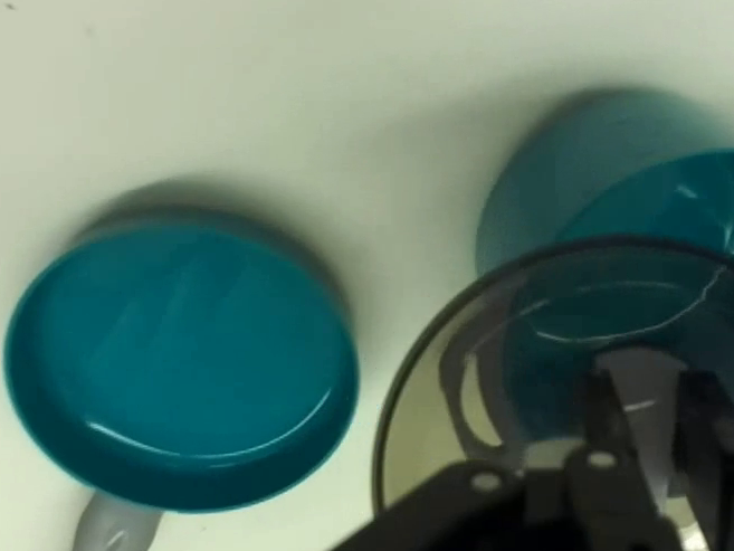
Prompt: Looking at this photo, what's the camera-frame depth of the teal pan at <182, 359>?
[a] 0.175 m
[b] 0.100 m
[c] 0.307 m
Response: c

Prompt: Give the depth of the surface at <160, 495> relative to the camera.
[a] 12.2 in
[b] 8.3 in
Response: a

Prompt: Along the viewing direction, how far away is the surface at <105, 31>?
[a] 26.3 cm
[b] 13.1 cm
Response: a

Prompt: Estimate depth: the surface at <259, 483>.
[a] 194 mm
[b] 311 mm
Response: b

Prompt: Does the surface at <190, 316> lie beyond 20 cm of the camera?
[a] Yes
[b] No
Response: a

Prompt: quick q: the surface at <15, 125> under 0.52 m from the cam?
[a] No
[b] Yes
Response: b

